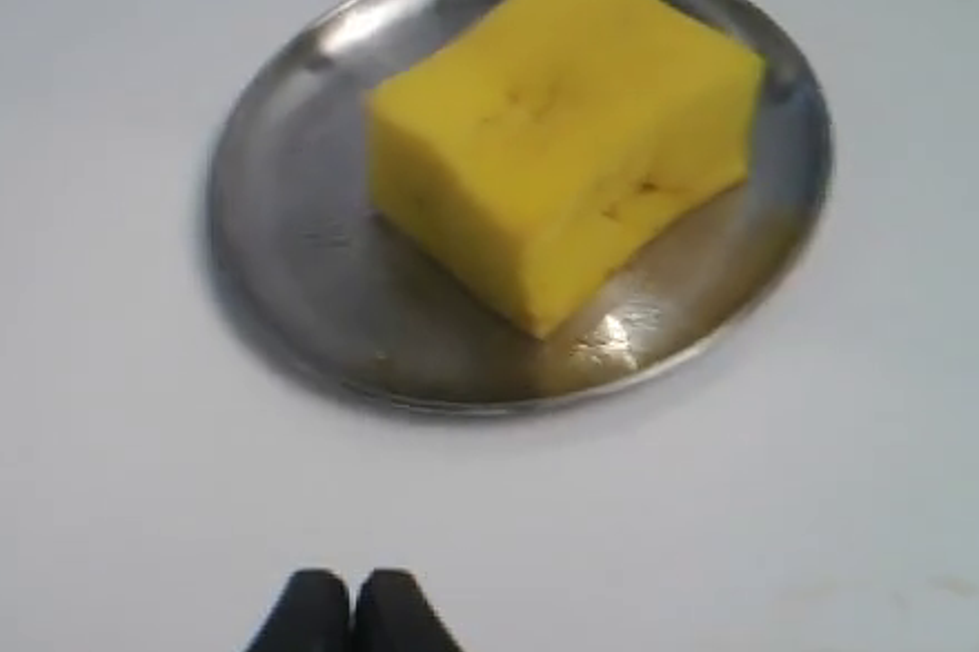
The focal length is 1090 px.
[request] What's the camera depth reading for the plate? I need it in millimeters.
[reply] From where the picture was taken, the plate is about 456 mm away.
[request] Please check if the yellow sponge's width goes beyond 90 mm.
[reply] Yes
